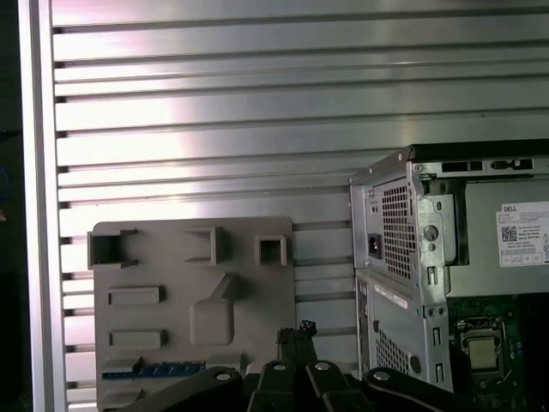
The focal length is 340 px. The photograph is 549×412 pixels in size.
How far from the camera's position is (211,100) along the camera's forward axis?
1.260ft

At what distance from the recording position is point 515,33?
0.39 metres

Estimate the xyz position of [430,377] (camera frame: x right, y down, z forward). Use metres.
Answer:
(0.097, 0.103, 0.208)

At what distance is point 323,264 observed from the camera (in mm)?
382

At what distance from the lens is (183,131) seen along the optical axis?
1.255 feet

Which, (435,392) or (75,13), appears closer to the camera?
(435,392)

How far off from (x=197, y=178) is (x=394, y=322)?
0.811 ft

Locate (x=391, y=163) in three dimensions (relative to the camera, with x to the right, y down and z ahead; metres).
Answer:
(0.086, -0.034, 0.247)

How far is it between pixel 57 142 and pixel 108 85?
3.43 inches

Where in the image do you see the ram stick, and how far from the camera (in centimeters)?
(153, 372), 34.9 centimeters

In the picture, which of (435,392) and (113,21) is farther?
(113,21)

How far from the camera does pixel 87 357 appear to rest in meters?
0.37

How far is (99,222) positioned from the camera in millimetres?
373

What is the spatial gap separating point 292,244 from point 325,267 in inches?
1.77

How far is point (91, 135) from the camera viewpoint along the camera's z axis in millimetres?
381

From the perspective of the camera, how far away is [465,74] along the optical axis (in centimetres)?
39.1

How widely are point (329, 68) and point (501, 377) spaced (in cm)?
38.9
